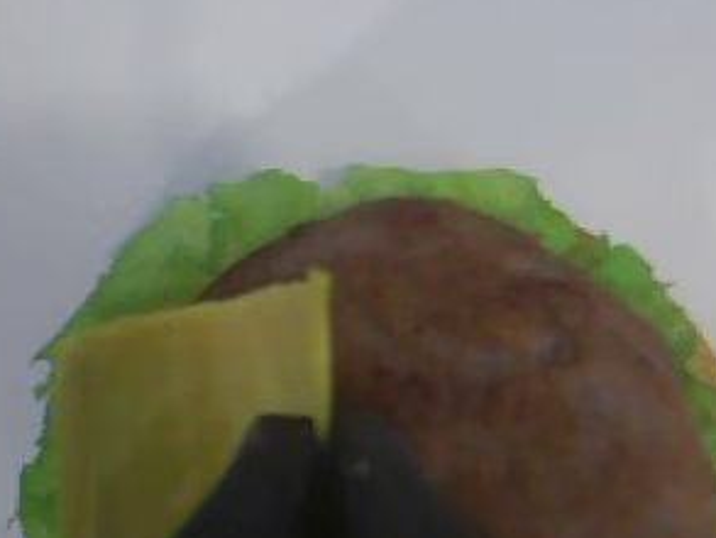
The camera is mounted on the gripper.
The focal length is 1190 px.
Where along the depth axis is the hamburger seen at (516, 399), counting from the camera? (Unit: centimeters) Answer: 15.9 cm
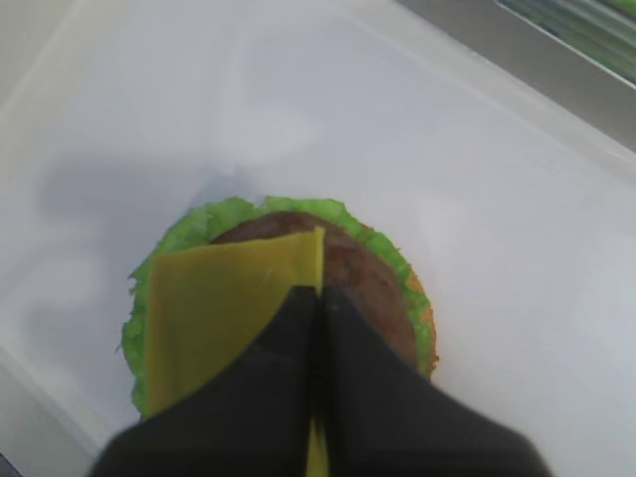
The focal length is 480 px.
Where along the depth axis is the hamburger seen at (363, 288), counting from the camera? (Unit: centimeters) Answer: 14.9 cm
